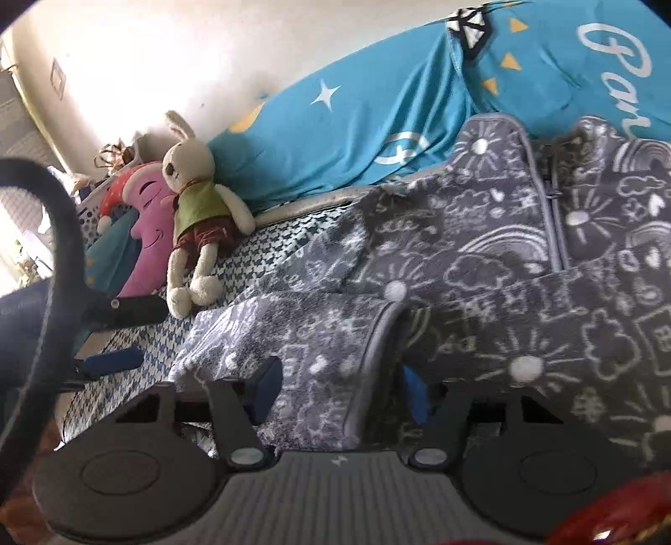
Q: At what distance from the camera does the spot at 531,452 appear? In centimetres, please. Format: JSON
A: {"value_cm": 5.0}
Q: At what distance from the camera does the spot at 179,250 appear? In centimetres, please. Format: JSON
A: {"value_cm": 42.2}
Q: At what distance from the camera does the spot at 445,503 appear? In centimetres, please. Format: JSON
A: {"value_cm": 4.2}
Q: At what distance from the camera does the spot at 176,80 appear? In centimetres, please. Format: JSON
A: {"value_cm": 49.7}
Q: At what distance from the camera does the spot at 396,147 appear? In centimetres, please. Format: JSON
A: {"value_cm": 33.2}
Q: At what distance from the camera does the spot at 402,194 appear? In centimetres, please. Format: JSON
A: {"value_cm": 26.3}
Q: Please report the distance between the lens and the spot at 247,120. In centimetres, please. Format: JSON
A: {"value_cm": 44.2}
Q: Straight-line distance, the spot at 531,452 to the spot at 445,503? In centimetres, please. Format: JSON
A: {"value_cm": 2.4}
